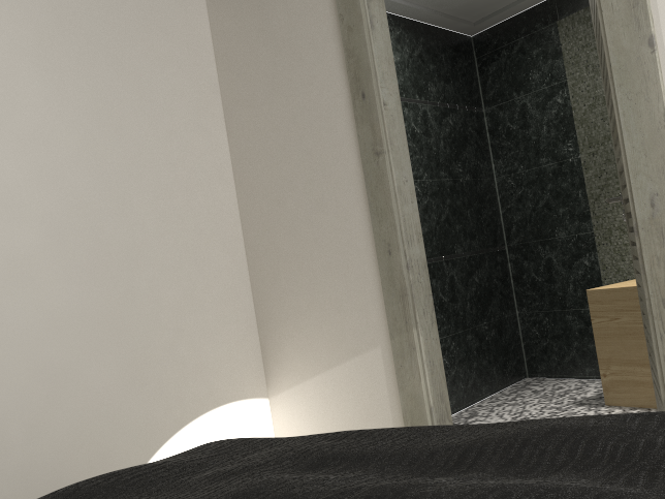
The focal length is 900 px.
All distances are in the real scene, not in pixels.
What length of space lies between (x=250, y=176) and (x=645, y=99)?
221 cm

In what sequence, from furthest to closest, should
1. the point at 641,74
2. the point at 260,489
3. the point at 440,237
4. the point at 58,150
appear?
the point at 440,237, the point at 58,150, the point at 641,74, the point at 260,489

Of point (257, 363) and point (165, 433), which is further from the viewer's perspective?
point (257, 363)

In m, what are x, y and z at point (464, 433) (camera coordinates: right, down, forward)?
(0.24, 0.33, 1.63)

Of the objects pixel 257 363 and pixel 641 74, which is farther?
pixel 257 363

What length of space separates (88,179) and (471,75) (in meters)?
3.88

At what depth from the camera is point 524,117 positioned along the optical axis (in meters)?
6.76

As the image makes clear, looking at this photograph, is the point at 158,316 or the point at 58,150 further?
the point at 158,316

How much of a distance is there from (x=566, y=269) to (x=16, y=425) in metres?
4.14

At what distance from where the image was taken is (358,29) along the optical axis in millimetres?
4003

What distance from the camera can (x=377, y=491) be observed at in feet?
4.13

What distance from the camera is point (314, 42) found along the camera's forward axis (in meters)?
4.24

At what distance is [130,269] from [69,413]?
673 mm

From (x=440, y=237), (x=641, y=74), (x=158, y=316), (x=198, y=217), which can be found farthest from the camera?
(x=440, y=237)

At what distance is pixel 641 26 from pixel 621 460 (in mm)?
2184

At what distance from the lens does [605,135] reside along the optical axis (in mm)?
6006

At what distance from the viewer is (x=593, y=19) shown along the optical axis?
13.4 feet

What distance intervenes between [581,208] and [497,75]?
136 cm

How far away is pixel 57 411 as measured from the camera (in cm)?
378

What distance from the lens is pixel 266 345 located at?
15.4 feet

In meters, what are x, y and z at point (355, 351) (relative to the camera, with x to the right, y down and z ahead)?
(0.11, 0.47, 4.24)

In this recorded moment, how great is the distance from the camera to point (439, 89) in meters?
6.64

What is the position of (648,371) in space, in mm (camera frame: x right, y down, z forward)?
(1839, 719, 5083)
